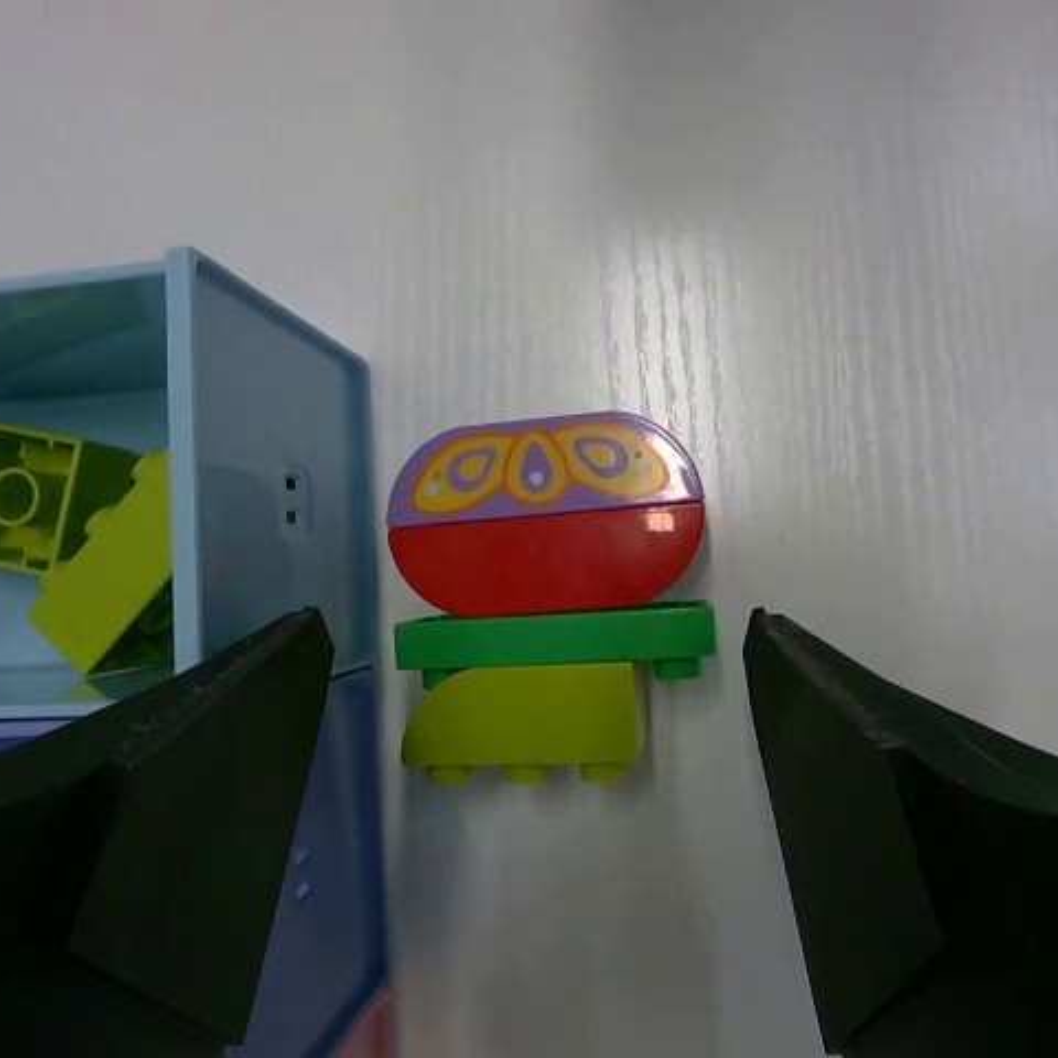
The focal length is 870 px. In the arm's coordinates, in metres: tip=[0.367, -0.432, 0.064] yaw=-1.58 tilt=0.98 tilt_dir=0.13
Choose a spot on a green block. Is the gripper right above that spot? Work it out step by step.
Green block: at (14, 490)
Spot straight below the gripper: (556, 633)
Error right in the image ≈ -0.129 m
Error up in the image ≈ 0.034 m
Image right, in the arm's axes = (cos(yaw), sin(yaw)) = (cos(-1.58), sin(-1.58)) = (-0.009, -1.000)
Image up, in the arm's axes = (-sin(yaw), cos(yaw)) = (1.000, -0.009)
Move = error right × image right + error up × image up = -0.129 × (-0.009, -1.000) + 0.034 × (1.000, -0.009) = (0.035, 0.129) m
New position = tip + move = (0.367, -0.432) + (0.035, 0.129) = (0.402, -0.303) m
Distance to move = √(0.035² + 0.129²) = 0.134 m
Lined up (within 0.02 m)? 0.134 ≥ 0.02, so no
